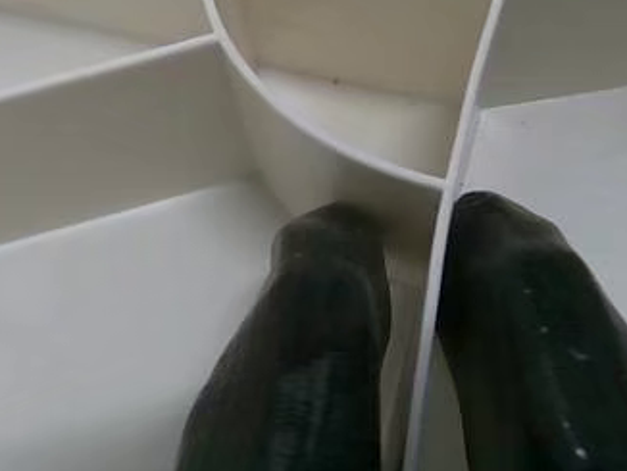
The curved socket wall at pixel (318, 25) — depth? [centimeters] Leave out the unit.
=> 11.4
Say whether point (2, 112) sits closer to the lens than point (331, 314) does. Reply YES or NO.
=> NO.
What's the z-distance of point (2, 133) from the camera? [centimeters] Leave out the unit.
=> 10.6
How far is point (54, 212) from where the picture was taken? [centimeters] Leave out the unit.
=> 12.0
Please tell me whether point (518, 110) or point (429, 223) is farther from the camera.
=> point (518, 110)
What's the distance from my viewpoint to point (24, 114)? [centimeters] Leave out the unit.
=> 10.4
